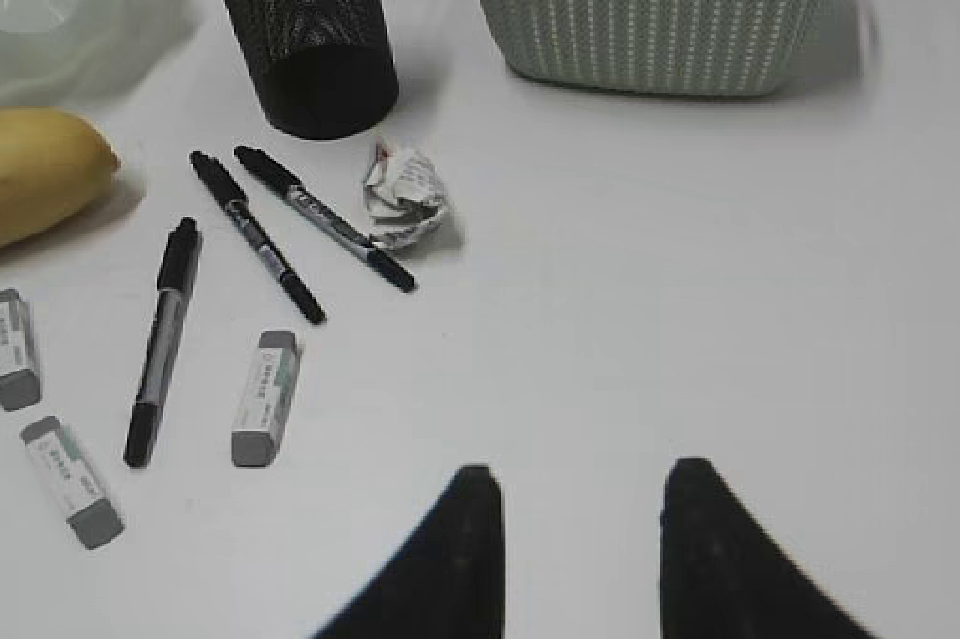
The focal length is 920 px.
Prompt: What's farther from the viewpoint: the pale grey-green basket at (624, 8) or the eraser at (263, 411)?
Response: The pale grey-green basket is further away.

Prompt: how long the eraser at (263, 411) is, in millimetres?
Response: Approximately 61 mm.

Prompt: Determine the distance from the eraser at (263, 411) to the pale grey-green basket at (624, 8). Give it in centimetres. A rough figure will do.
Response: It comes to 26 cm.

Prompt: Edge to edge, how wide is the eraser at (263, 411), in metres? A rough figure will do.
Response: 0.02 m

